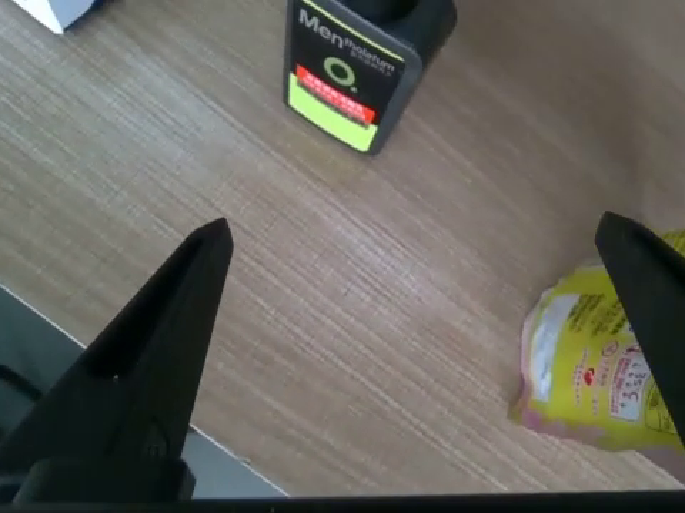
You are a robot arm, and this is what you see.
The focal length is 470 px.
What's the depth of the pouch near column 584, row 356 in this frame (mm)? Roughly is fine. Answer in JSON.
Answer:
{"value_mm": 211}
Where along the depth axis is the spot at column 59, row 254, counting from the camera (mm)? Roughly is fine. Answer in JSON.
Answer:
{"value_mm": 241}
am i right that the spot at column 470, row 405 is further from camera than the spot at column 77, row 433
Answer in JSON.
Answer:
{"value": true}
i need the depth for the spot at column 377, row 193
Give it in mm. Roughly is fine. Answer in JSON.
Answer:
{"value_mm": 272}
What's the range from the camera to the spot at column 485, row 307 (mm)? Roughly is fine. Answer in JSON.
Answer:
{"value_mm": 269}
